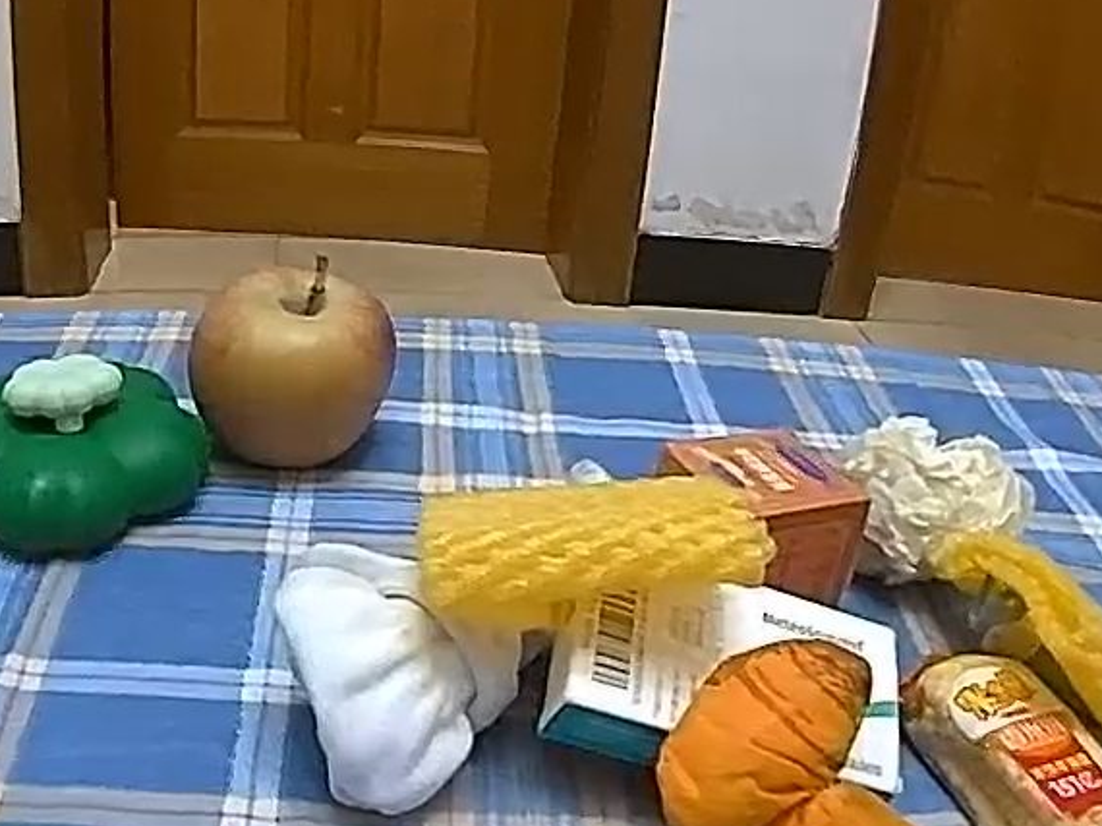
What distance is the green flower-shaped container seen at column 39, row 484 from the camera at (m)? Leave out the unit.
0.341
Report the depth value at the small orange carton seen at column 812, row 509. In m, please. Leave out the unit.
0.314
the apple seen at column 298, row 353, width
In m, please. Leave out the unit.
0.065
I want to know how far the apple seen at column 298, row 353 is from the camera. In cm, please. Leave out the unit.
36.9
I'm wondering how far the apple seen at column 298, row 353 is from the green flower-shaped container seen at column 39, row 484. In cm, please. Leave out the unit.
9.0
